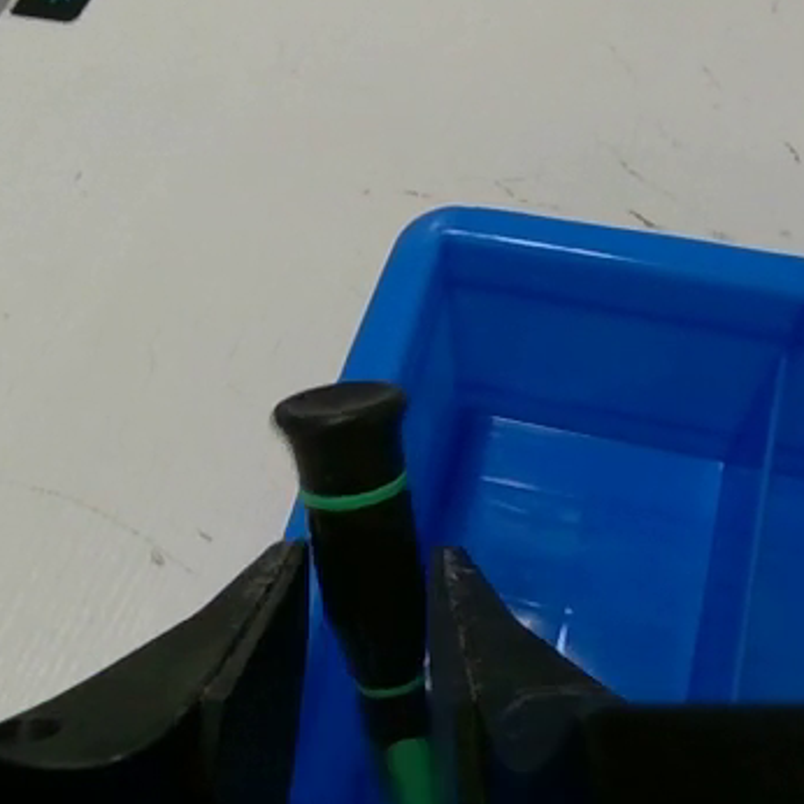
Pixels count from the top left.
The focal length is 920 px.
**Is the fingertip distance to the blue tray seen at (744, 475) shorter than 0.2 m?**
Yes.

